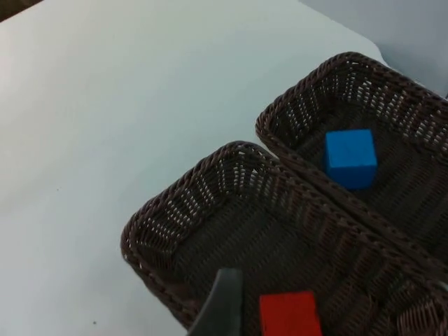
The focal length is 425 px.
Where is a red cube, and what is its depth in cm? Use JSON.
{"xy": [288, 316], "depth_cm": 38.5}
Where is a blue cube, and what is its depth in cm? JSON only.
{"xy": [349, 157], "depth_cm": 47.1}
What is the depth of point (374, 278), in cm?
43.1
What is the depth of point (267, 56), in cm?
66.1
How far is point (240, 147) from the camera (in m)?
0.489
